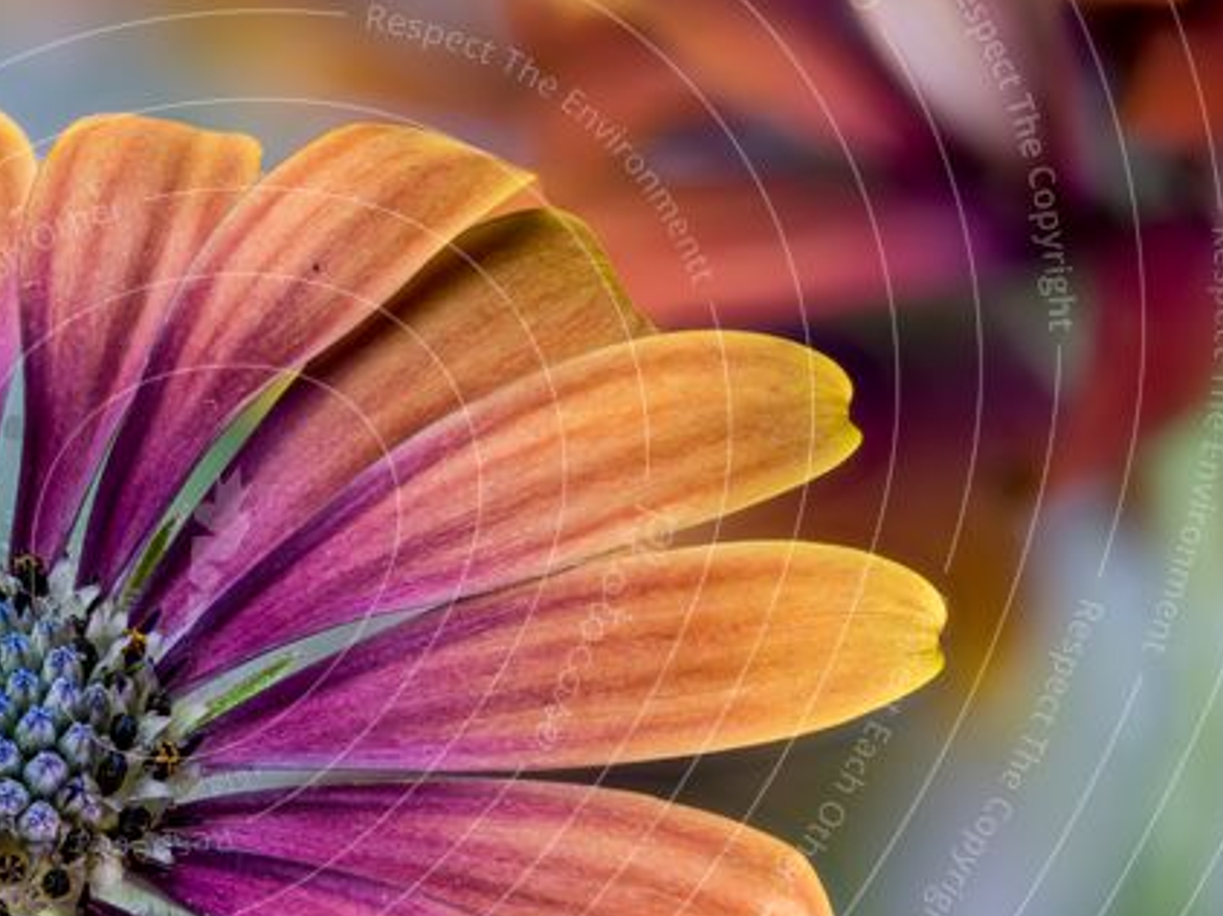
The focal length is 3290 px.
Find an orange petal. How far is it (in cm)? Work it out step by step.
Pixel: (607, 665)
Edge pixels: (207, 734), (943, 613)
Size in pixels = √((943 − 207)² + (734 − 613)²) = 746 px
Real size ≈ 2.4 cm
Distance from the camera = focal length × real size ÷ size in pixels = 3290 × 2.4 ÷ 746 = 10.6 cm
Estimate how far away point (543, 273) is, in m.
0.11
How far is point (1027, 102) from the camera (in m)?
0.11
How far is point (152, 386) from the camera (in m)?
0.11
